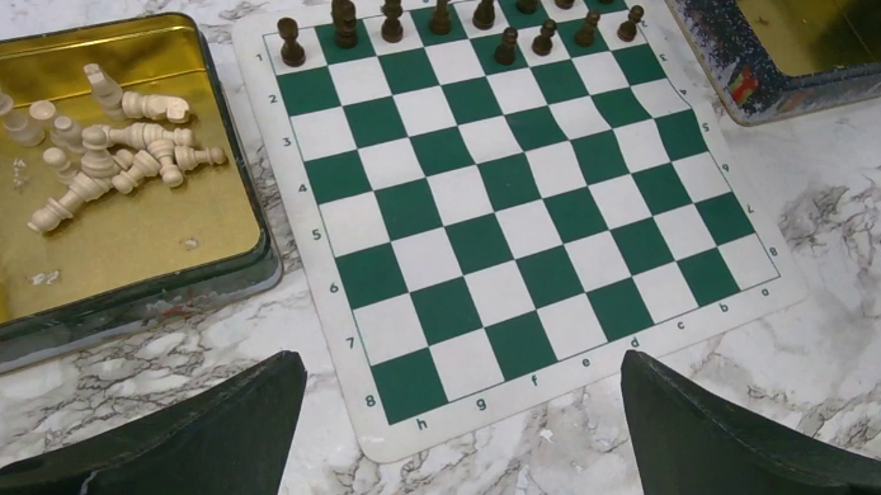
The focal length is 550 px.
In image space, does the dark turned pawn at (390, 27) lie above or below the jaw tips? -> Above
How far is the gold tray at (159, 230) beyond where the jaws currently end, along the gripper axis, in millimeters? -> Roughly 165 millimeters
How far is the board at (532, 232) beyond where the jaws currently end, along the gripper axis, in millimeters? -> Roughly 194 millimeters
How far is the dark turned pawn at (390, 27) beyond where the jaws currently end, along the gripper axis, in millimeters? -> Roughly 333 millimeters
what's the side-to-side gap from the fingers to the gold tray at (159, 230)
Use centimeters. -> 19.3 centimeters to the left
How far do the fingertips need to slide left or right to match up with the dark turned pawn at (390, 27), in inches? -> 2.5 inches to the left
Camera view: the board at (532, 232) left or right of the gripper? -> Right
